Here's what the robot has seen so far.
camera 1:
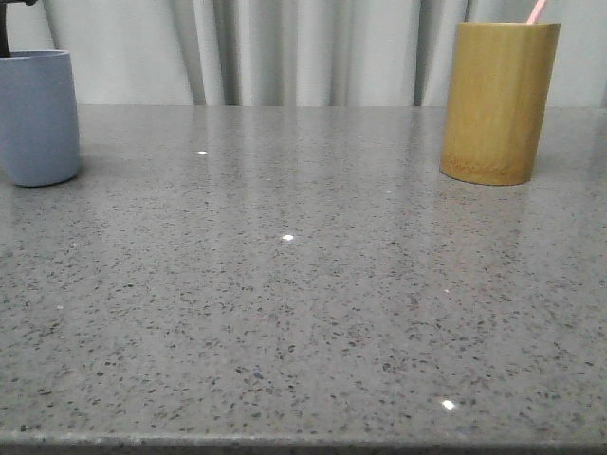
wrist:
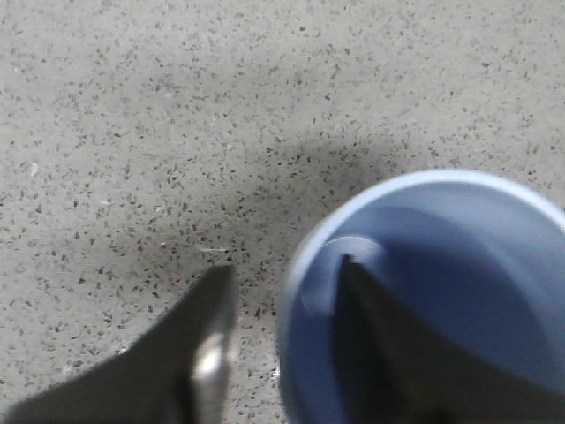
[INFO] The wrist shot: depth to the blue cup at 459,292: 15 cm
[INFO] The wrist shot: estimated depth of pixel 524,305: 13 cm
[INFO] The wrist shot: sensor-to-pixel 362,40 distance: 21 cm
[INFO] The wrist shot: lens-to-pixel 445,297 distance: 16 cm
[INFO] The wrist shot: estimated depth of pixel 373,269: 20 cm
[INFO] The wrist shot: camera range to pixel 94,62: 20 cm
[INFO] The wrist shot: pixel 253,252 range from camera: 20 cm
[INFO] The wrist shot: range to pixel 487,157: 21 cm
